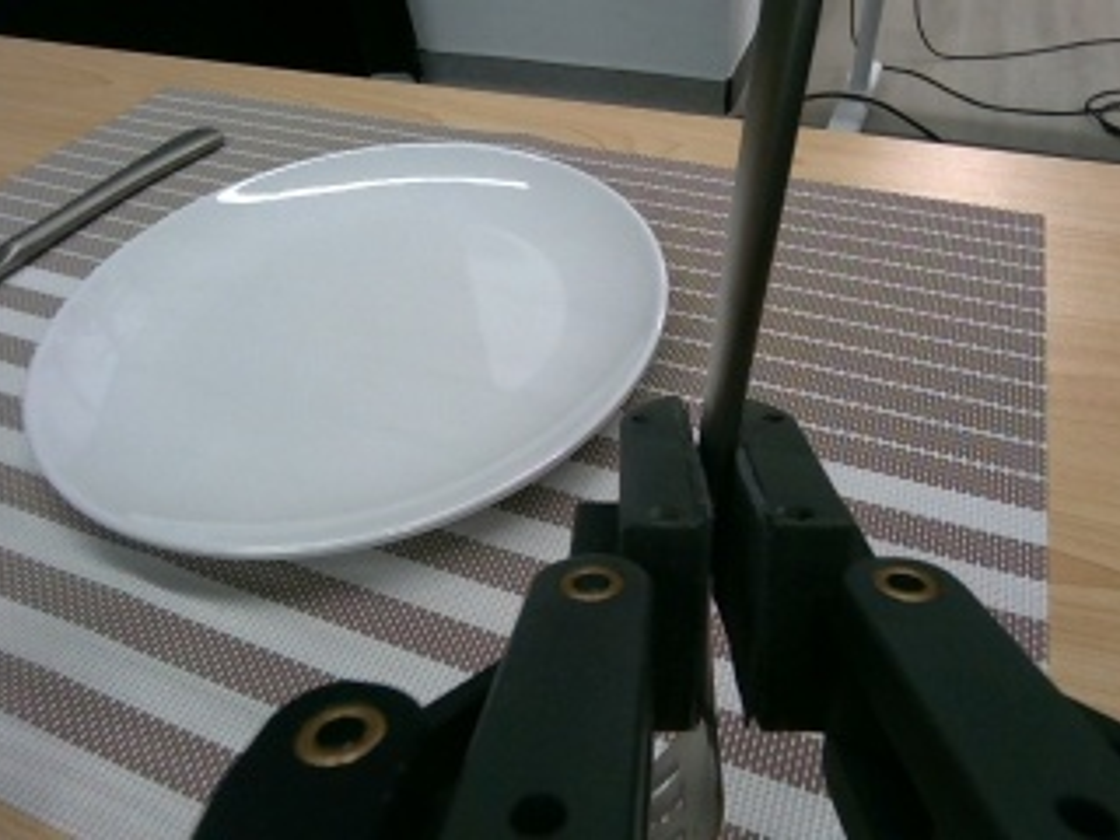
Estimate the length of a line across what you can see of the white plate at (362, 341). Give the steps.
Actual span ≈ 19.3 cm
Opposite edges: (30, 430), (661, 272)
Span in the image = √((661 - 30)² + (430 - 272)²) = 650 px
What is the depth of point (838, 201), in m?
0.310
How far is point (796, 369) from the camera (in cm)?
24.5
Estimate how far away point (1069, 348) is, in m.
0.248
